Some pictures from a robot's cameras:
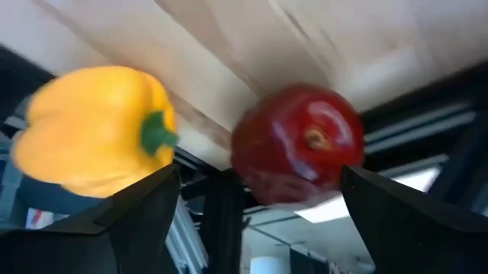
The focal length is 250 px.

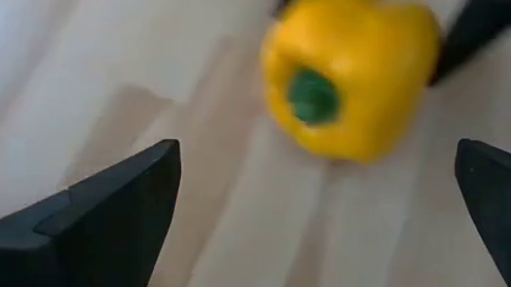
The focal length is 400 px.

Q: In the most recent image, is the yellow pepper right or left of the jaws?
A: right
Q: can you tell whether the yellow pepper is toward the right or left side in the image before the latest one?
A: left
